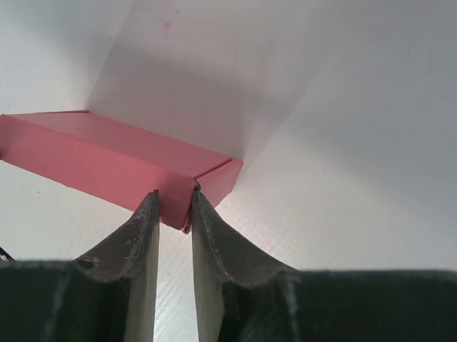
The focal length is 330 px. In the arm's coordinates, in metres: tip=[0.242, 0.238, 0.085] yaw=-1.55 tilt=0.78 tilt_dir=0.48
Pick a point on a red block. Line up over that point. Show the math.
Red block: pixel (115, 160)
Spot straight below the gripper: (176, 198)
Gap right in the image ≈ -0.032 m
Gap up in the image ≈ 0.015 m
Image right, in the arm's axes = (cos(yaw), sin(yaw)) = (cos(-1.55), sin(-1.55)) = (0.021, -1.000)
Image up, in the arm's axes = (-sin(yaw), cos(yaw)) = (1.000, 0.021)
Move = gap right × image right + gap up × image up = -0.032 × (0.021, -1.000) + 0.015 × (1.000, 0.021) = (0.014, 0.032) m
New position = tip + move = (0.242, 0.238) + (0.014, 0.032) = (0.256, 0.270) m
Length of the move = √(0.014² + 0.032²) = 0.035 m
Lined up to begin with (within 0.02 m)? 0.035 ≥ 0.02, so no
